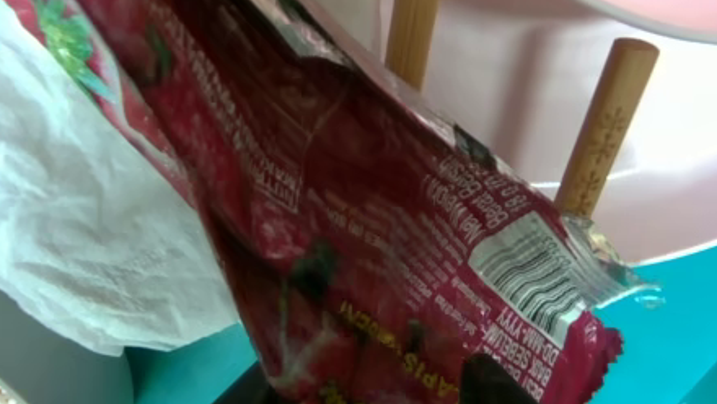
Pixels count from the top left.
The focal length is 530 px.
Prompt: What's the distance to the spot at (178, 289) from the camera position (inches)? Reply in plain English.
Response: It's roughly 3.7 inches from the lens.

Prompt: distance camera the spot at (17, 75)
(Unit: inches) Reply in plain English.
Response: 3.0 inches from the camera.

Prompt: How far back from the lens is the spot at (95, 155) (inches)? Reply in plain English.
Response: About 3.2 inches from the camera.

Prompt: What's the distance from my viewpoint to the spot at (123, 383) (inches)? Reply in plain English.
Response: About 5.6 inches from the camera.

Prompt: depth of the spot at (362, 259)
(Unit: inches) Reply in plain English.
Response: The camera is 3.2 inches from the spot at (362, 259).

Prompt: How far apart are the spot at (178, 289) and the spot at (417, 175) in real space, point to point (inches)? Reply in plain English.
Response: 1.8 inches

